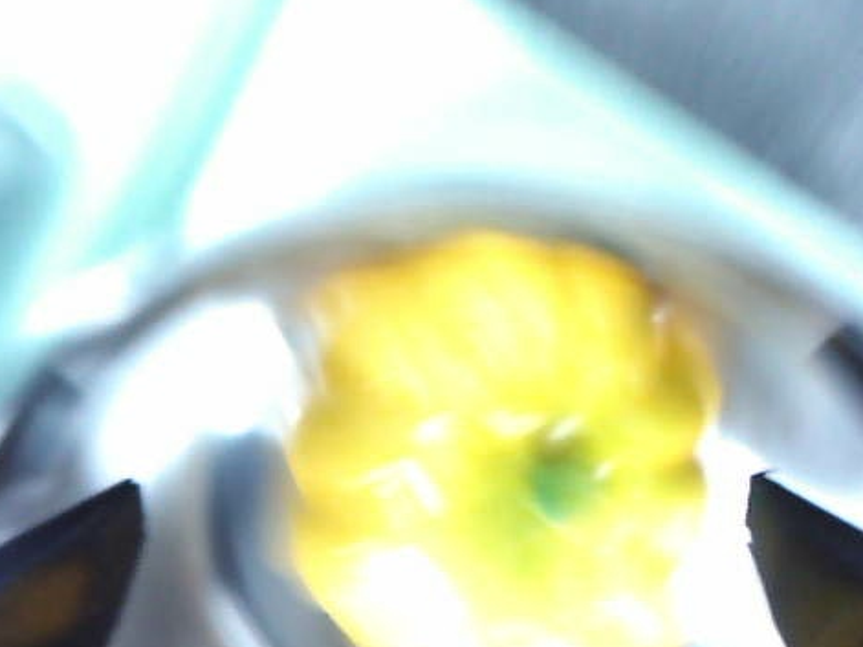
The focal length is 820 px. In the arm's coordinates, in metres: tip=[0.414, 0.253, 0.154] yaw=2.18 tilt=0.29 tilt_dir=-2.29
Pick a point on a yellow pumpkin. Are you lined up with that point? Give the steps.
Yellow pumpkin: at (502, 462)
Going straight down, the gripper lands at: (455, 470)
Error right in the image ≈ 0.007 m
Error up in the image ≈ 0.001 m
Image right, in the arm's axes = (cos(yaw), sin(yaw)) = (cos(2.18), sin(2.18)) = (-0.572, 0.820)
Image up, in the arm's axes = (-sin(yaw), cos(yaw)) = (-0.820, -0.572)
Move = error right × image right + error up × image up = 0.007 × (-0.572, 0.820) + 0.001 × (-0.820, -0.572) = (-0.005, 0.005) m
Target = tip + move = (0.414, 0.253) + (-0.005, 0.005) = (0.409, 0.258) m
Length of the move = √((-0.005)² + 0.005²) = 0.007 m
Lined up (within 0.02 m)? 0.007 < 0.02, so yes
